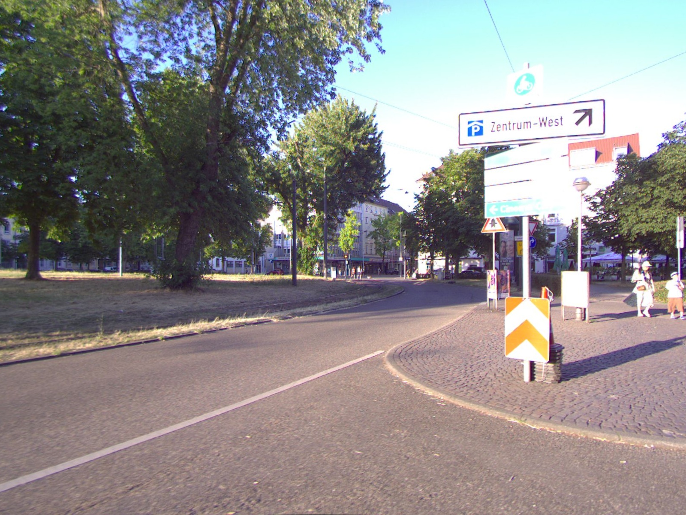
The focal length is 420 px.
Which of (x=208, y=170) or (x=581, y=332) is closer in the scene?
(x=581, y=332)

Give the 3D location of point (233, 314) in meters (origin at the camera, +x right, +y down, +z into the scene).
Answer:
(-3.16, 1.58, 12.03)

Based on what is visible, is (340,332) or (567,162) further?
(340,332)

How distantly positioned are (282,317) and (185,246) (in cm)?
874

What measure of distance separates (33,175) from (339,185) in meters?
31.8

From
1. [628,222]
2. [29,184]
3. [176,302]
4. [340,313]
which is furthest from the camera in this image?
[628,222]

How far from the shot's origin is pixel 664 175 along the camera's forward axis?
26.3 metres

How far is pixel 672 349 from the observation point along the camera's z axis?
7551mm

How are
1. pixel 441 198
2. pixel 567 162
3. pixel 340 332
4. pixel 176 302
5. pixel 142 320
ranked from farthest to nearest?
pixel 441 198 → pixel 176 302 → pixel 142 320 → pixel 340 332 → pixel 567 162

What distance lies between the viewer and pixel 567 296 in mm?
11423

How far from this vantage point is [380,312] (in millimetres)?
12918

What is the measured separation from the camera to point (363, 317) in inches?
456

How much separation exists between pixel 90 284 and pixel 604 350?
61.2 ft

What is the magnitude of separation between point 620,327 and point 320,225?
3652 cm

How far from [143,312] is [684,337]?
13.5 m

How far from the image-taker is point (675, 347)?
7807 mm

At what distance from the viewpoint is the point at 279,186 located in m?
44.1

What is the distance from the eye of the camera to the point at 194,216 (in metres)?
16.9

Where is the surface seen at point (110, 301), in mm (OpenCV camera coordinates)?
(-7737, 1396, 13631)

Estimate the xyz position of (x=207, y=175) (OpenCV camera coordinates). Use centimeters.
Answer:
(-576, -334, 1769)

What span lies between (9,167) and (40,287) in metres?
5.38

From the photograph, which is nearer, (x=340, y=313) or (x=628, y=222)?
(x=340, y=313)

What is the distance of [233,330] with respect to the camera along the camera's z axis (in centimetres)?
938
